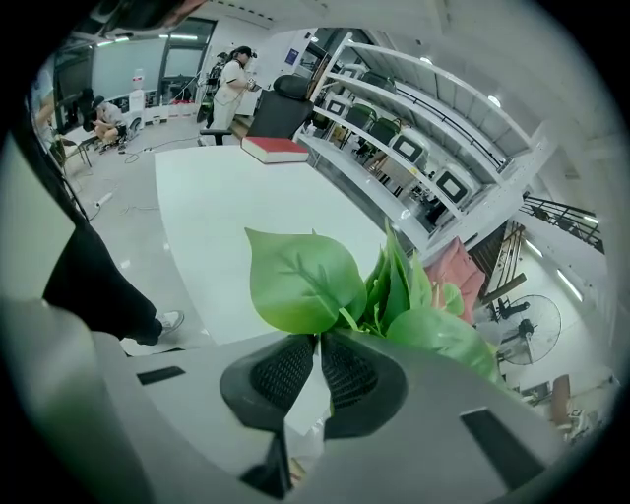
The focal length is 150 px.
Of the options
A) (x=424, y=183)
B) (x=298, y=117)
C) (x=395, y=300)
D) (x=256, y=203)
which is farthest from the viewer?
(x=424, y=183)

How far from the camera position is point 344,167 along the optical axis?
1.445 m

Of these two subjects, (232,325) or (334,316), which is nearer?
(334,316)

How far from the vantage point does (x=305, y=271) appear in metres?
0.091

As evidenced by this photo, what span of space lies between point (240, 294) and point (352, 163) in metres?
2.008

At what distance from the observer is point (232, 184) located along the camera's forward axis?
36.1cm

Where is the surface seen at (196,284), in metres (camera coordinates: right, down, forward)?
(-0.191, 0.051, 0.193)

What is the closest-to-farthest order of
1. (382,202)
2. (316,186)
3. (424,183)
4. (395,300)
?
(395,300) → (316,186) → (424,183) → (382,202)

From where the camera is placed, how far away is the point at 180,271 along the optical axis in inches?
7.51

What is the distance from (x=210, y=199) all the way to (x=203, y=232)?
0.108 m

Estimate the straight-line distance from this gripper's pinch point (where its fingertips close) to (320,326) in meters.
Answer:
0.016

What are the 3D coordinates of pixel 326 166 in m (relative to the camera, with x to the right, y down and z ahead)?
(0.145, -1.423, 2.257)

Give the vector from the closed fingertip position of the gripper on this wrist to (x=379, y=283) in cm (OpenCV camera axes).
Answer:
(5.9, -2.7, 1.2)

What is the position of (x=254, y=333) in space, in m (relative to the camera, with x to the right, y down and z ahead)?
(-0.094, 0.120, 0.196)

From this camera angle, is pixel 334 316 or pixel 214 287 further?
pixel 214 287

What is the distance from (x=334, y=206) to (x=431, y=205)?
5107 mm

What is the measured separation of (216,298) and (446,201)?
56.08 inches

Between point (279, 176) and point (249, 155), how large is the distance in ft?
0.581

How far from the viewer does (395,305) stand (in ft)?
0.363

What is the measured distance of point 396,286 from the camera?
111 mm

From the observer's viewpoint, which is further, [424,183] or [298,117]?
[424,183]

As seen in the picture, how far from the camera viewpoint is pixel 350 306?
103mm

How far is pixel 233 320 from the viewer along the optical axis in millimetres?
193

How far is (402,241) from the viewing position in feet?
6.123

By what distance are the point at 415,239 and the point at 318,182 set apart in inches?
43.33

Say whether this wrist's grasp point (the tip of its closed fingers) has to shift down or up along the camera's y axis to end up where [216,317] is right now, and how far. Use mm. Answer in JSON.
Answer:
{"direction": "down", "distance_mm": 42}

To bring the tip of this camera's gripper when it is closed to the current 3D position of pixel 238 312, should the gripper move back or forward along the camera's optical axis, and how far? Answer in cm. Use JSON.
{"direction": "forward", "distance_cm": 9.6}
